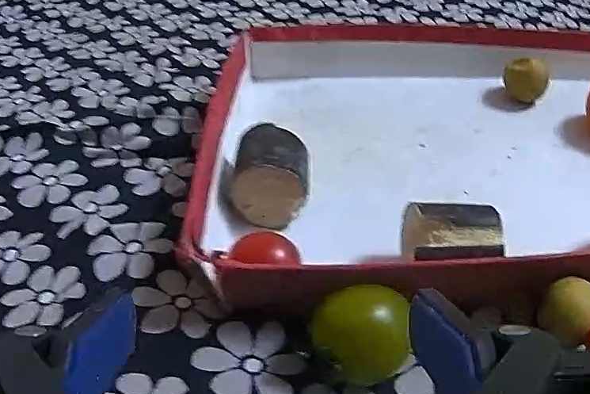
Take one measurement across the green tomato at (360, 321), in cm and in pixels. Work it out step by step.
True span ≈ 3.4 cm
Opposite edges: (359, 284), (363, 387)
Apparent span = sqrt((363 - 359)^2 + (387 - 284)^2) = 103 px
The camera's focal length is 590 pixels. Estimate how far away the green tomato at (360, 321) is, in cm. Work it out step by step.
Distance = focal length * true span / apparent span = 590 * 3.4 / 103 = 19.5 cm
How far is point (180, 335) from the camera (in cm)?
20.9
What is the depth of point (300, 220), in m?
0.262
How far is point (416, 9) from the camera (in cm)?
50.1
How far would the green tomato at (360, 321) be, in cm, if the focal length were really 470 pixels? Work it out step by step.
Distance = focal length * true span / apparent span = 470 * 3.4 / 103 = 15.5 cm
